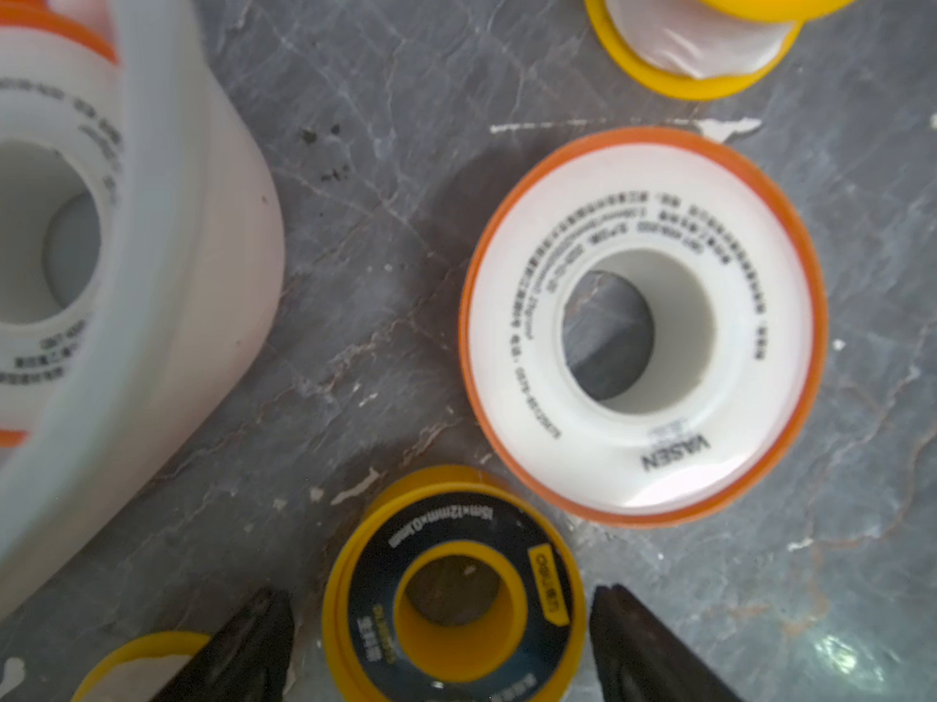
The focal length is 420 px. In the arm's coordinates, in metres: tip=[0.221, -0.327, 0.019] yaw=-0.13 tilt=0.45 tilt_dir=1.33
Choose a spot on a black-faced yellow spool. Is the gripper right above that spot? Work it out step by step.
Black-faced yellow spool: at (453, 610)
Where the gripper would land: (437, 577)
Gap right in the image ≈ 0.004 m
Gap up in the image ≈ -0.009 m
Image right, in the arm's axes = (cos(yaw), sin(yaw)) = (cos(-0.13), sin(-0.13)) = (0.992, -0.130)
Image up, in the arm's axes = (-sin(yaw), cos(yaw)) = (0.130, 0.992)
Move = gap right × image right + gap up × image up = 0.004 × (0.992, -0.130) + (-0.009) × (0.130, 0.992) = (0.003, -0.009) m
Goal = tip + move = (0.221, -0.327) + (0.003, -0.009) = (0.224, -0.336) m
Distance to move = √(0.003² + (-0.009)²) = 0.009 m
Lined up (within 0.02 m)? 0.009 < 0.02, so yes
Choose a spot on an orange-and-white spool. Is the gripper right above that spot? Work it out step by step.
Orange-and-white spool: at (641, 327)
Where the gripper would land: (437, 577)
Gap right in the image ≈ 0.051 m
Gap up in the image ≈ 0.059 m
Image right, in the arm's axes = (cos(yaw), sin(yaw)) = (cos(-0.13), sin(-0.13)) = (0.992, -0.130)
Image up, in the arm's axes = (-sin(yaw), cos(yaw)) = (0.130, 0.992)
Move = gap right × image right + gap up × image up = 0.051 × (0.992, -0.130) + 0.059 × (0.130, 0.992) = (0.058, 0.052) m
Goal = tip + move = (0.221, -0.327) + (0.058, 0.052) = (0.279, -0.275) m
Distance to move = √(0.058² + 0.052²) = 0.078 m
Lined up (within 0.02 m)? 0.078 ≥ 0.02, so no
